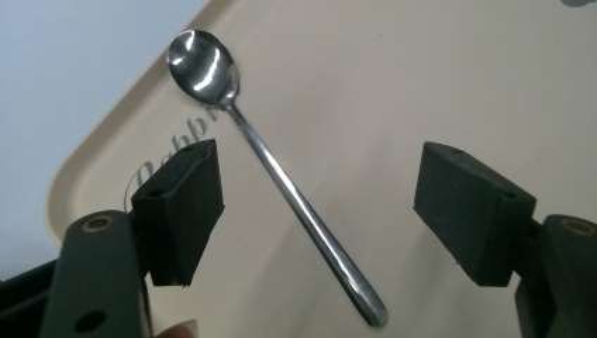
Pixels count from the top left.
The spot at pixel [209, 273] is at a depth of fifteen centimetres.
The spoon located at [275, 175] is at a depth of sixteen centimetres.
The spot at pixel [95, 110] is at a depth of twenty-one centimetres.
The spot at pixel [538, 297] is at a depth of seven centimetres.
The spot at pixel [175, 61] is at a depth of seventeen centimetres.
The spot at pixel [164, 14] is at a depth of twenty-three centimetres.
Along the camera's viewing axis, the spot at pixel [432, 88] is fifteen centimetres out.
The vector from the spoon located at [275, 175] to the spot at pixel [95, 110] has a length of fourteen centimetres.
